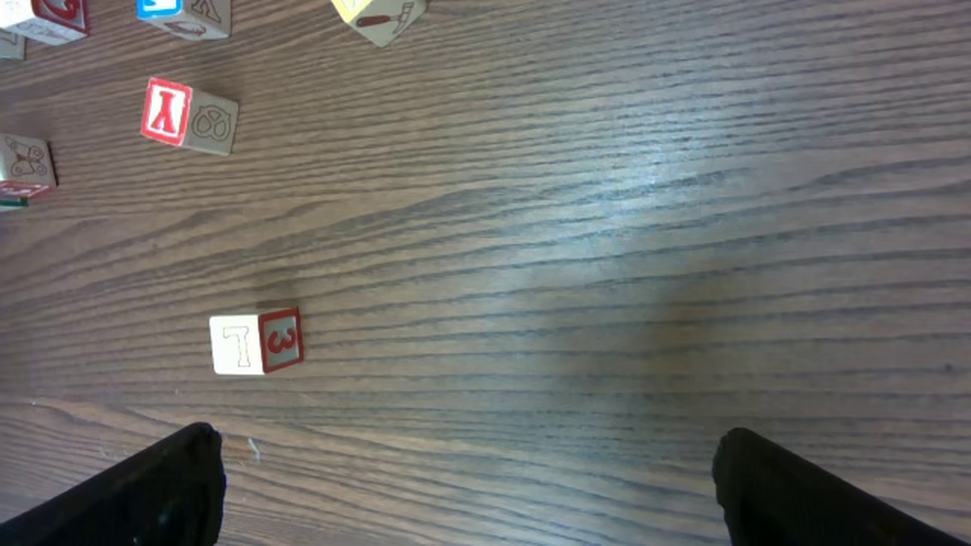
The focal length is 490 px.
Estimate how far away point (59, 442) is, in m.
0.335
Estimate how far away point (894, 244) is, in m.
0.176
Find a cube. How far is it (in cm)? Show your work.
Pixel: (258, 340)
Edge pixels: (254, 315), (260, 374)
Span in pixels = √((260 - 254)² + (374 - 315)²) = 59 px
Physical span ≈ 2.9 cm
Depth = focal length · physical span / span in pixels = 490 · 2.9 / 59 = 24.1 cm
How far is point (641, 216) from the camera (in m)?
0.204
